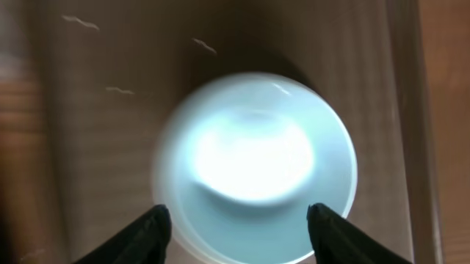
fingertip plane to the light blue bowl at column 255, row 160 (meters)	0.101
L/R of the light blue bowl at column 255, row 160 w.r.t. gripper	right
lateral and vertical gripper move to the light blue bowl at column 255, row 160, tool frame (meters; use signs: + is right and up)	0.016, -0.038
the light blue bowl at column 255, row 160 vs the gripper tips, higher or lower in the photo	higher
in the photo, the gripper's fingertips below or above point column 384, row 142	below
